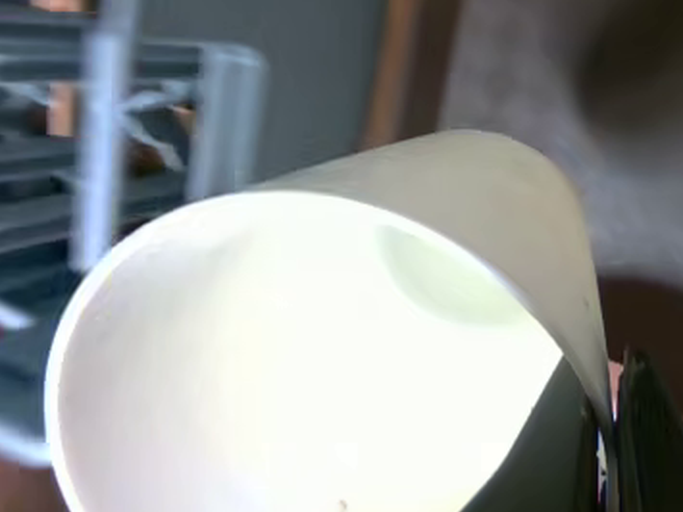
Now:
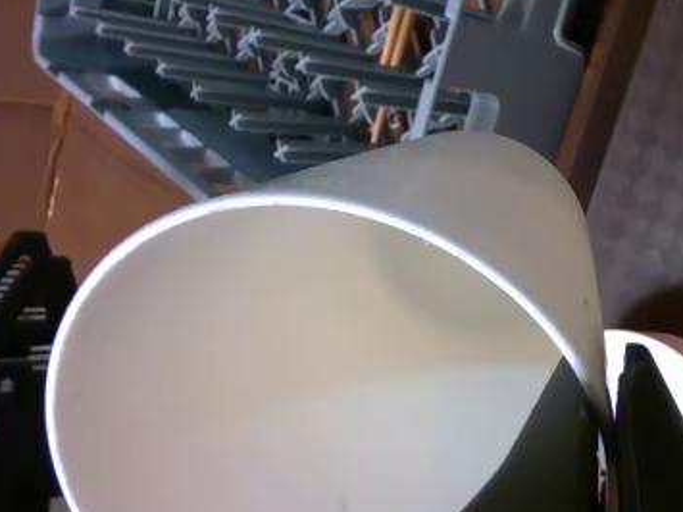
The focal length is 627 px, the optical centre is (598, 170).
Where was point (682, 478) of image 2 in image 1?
on the gripper
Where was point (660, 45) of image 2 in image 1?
out of view
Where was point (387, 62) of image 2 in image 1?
[64, 3]
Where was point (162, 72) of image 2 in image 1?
out of view
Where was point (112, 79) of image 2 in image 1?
out of view
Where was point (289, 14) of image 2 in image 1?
out of view
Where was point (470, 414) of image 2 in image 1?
out of view
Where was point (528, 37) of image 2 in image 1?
out of view
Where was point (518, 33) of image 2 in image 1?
out of view
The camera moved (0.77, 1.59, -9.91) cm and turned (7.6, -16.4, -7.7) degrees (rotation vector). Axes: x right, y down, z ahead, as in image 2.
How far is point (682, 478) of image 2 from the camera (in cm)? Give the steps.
In image 1: it moves with the camera, so can't triangulate
Estimated depth: about 6.4 cm
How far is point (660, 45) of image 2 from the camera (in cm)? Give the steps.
In image 1: out of view, so can't triangulate
Estimated depth: about 33.1 cm
